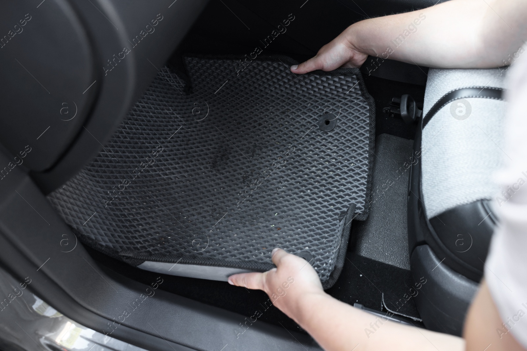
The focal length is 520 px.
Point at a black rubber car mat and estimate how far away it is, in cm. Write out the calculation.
Location: (230, 169)
Endpoints: (56, 206), (373, 137)
Apparent size = sqrt((373 - 56)^2 + (206 - 137)^2) = 324 px
Actual size ≈ 66.1 cm
Depth = focal length * actual size / apparent size = 520 * 66.1 / 324 = 106.1 cm
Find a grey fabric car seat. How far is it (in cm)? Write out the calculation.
Location: (454, 191)
Endpoints: (439, 330), (467, 71)
Apparent size = sqrt((467 - 439)^2 + (330 - 71)^2) = 261 px
Actual size ≈ 41.7 cm
Depth = focal length * actual size / apparent size = 520 * 41.7 / 261 = 83.1 cm
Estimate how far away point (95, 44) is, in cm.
69.8
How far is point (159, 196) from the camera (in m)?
1.057
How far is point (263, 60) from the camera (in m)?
1.175
